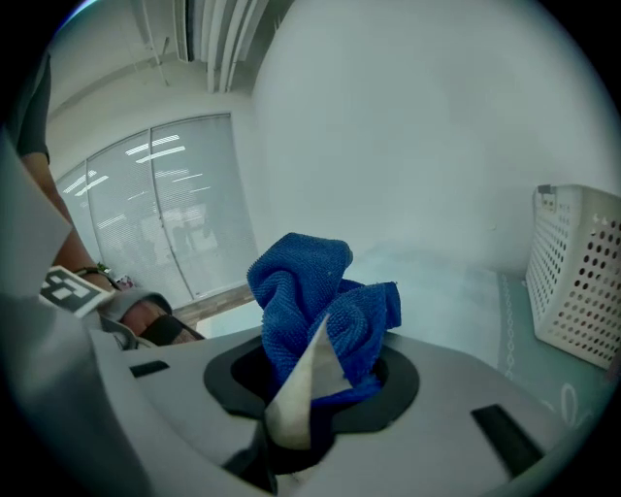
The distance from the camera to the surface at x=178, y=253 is 58.0 inches.
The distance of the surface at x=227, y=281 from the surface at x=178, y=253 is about 29.6 inches.
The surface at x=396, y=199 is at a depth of 16.6 inches.
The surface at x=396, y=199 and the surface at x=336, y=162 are 13.0 inches apart.
